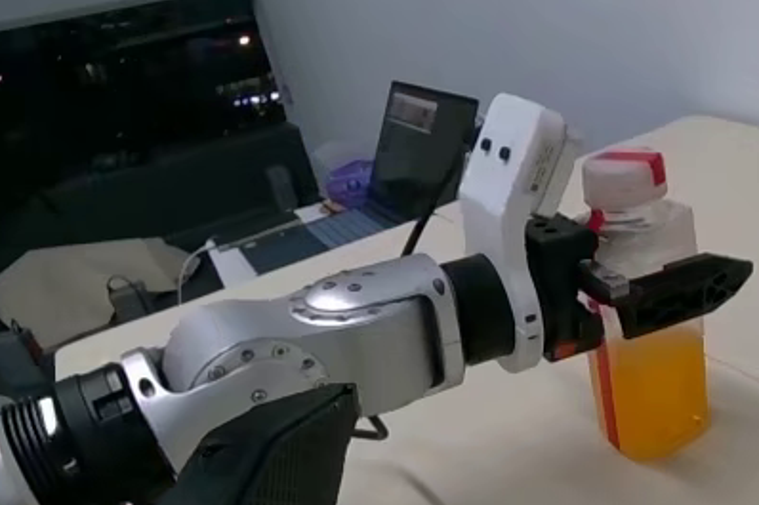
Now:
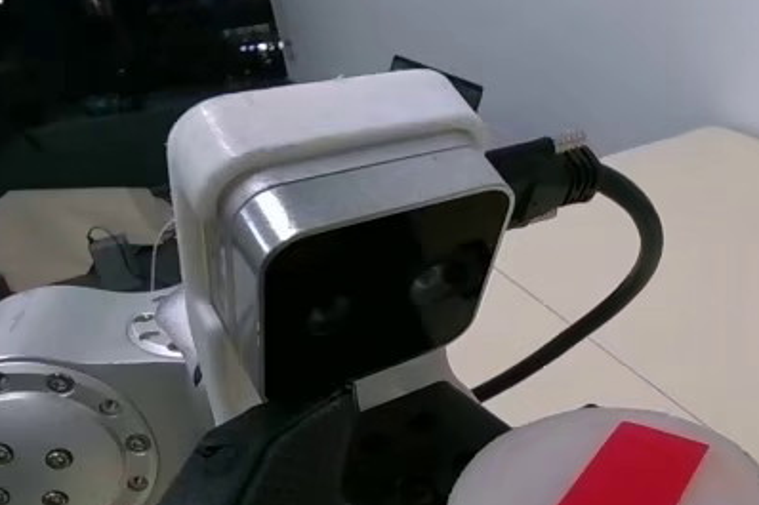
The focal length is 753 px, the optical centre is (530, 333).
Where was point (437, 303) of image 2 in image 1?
moved
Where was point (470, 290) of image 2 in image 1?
moved
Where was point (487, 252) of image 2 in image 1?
moved
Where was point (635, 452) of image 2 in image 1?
moved
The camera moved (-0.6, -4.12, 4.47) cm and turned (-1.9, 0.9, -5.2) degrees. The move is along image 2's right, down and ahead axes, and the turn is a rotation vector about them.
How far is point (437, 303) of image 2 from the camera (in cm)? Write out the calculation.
Match in image 1: it moved, so can't triangulate
Depth ≈ 12.5 cm
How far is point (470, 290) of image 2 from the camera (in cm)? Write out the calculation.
Match in image 1: it moved, so can't triangulate
Depth ≈ 12.9 cm
